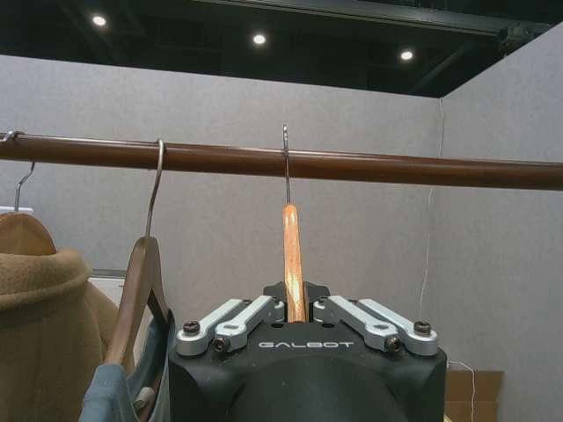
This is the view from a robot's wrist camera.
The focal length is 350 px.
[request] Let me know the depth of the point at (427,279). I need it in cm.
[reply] 107.6 cm
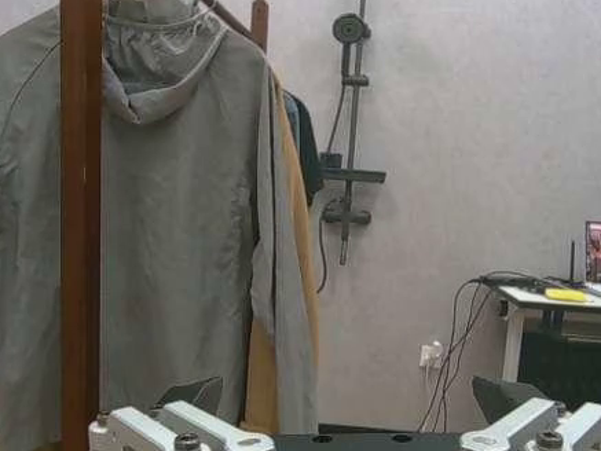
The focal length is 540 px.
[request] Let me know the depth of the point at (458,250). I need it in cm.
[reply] 216.7 cm
